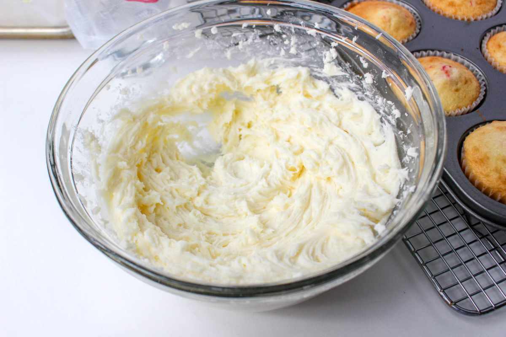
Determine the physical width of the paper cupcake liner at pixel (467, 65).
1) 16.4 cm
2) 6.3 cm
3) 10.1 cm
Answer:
2
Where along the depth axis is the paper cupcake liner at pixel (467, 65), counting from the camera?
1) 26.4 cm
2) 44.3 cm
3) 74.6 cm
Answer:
2
